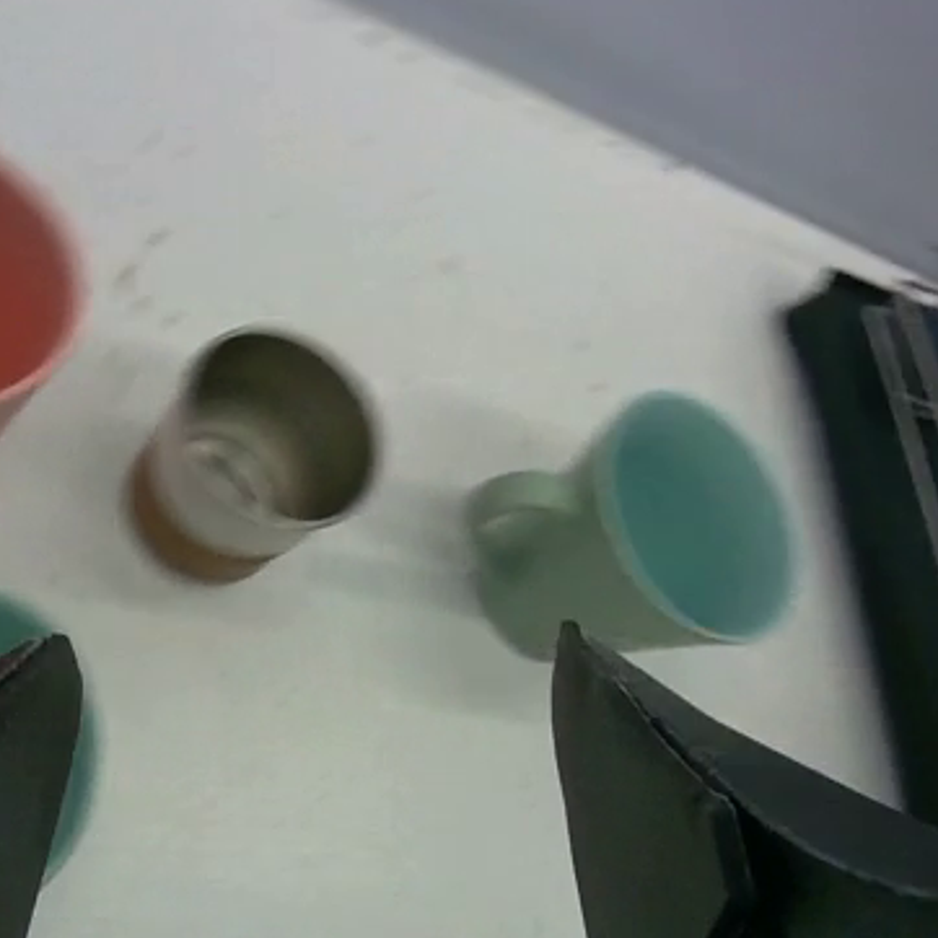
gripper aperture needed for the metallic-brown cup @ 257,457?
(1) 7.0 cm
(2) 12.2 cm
(1)

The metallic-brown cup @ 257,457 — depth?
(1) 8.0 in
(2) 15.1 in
(2)

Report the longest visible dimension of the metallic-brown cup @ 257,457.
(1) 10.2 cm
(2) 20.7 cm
(1)

